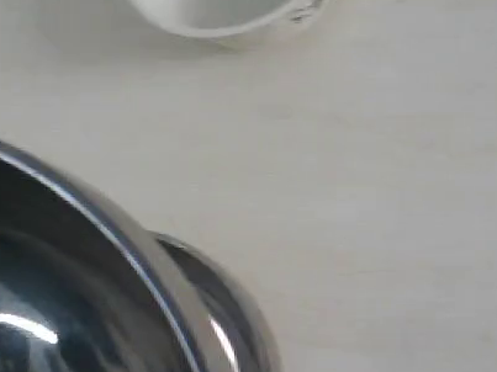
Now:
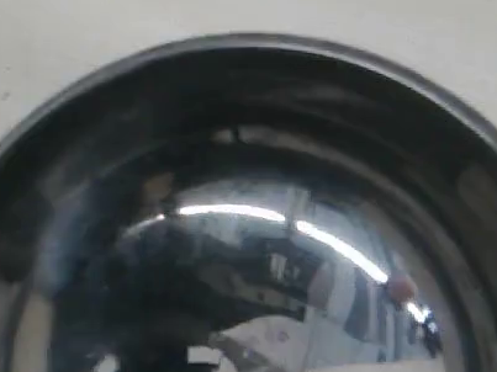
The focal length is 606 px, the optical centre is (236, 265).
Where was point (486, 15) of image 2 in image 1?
[234, 172]
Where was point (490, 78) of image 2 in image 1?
[242, 206]
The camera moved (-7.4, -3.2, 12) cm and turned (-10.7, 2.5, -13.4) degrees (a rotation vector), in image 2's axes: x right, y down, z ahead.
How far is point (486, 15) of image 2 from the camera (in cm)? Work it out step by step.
In image 1: (234, 172)
Lens distortion: small
With the camera's turn undone = (234, 172) rotated by (10.7, -2.5, 13.4) degrees = (243, 51)
Parallax in x = 243 - 486 = -243 px
Pixels from centre = 243 - 236 = 7 px
Depth = (focal length * move right - pixels from centre * move ahead) / parallax = (606 * (-7.4) - 7 * 12) / (-243) = (-4484.4 - 84) / (-243) = -4568.4 / (-243) = 18.8 cm
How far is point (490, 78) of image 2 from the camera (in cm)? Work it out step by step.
In image 1: (242, 206)
Lens distortion: small
With the camera's turn undone = (242, 206) rotated by (10.7, -2.5, 13.4) degrees = (243, 89)
Parallax in x = 243 - 490 = -247 px
Pixels from centre = 243 - 236 = 7 px
Depth = (focal length * move right - pixels from centre * move ahead) / parallax = (606 * (-7.4) - 7 * 12) / (-247) = (-4484.4 - 84) / (-247) = -4568.4 / (-247) = 18.5 cm
